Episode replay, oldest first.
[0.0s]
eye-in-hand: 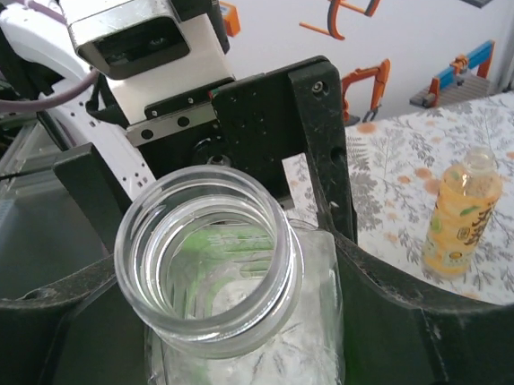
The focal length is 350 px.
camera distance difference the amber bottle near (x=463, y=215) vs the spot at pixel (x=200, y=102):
23.3 cm
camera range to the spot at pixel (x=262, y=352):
9.6 cm
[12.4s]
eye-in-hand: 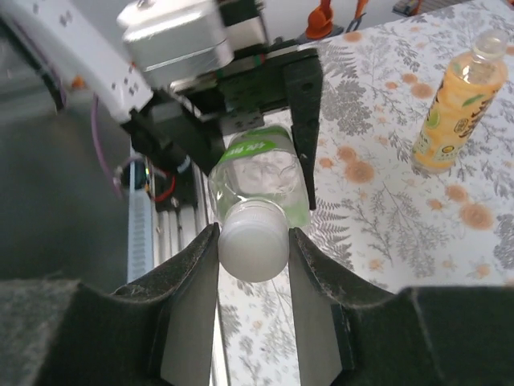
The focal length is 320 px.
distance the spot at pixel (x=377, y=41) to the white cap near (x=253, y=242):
69.0 cm
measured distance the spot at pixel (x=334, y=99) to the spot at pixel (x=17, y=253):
62.5 cm
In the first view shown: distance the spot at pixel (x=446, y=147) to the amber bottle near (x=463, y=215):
33.8 cm
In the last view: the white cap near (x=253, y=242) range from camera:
13.5 cm
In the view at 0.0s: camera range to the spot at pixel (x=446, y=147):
69.8 cm
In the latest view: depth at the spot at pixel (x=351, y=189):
49.6 cm
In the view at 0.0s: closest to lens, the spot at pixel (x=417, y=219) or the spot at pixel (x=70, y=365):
the spot at pixel (x=70, y=365)
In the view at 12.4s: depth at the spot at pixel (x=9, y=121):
72.5 cm
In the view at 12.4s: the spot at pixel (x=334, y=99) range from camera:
60.5 cm
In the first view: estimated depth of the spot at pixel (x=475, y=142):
69.2 cm
